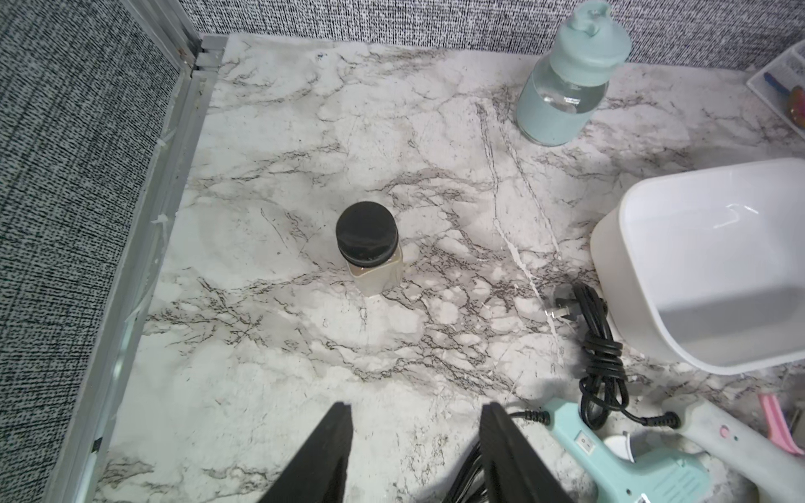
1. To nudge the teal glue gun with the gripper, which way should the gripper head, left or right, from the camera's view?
right
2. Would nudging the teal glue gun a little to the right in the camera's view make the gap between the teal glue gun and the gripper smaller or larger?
larger
